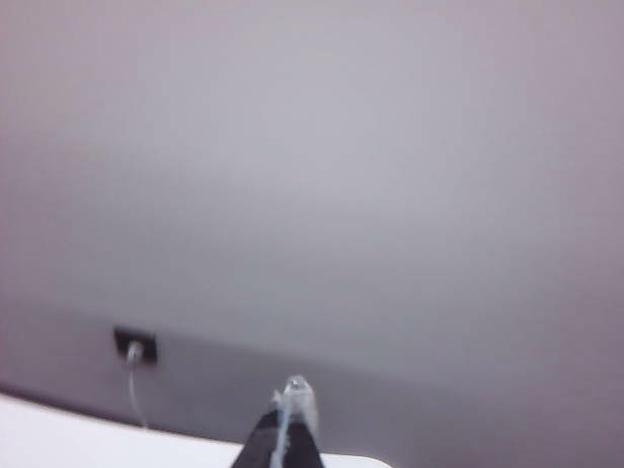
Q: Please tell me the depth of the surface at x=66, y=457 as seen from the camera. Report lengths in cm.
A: About 46.1 centimetres from the camera.
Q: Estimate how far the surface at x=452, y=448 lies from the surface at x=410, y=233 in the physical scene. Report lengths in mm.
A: About 509 millimetres.
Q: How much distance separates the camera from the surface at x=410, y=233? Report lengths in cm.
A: The surface at x=410, y=233 sits about 71.1 centimetres away.
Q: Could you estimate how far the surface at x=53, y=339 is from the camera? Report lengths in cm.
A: 102.9 centimetres, roughly.
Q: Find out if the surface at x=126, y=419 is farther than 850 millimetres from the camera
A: Yes
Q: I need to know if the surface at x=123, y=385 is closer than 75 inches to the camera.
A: Yes
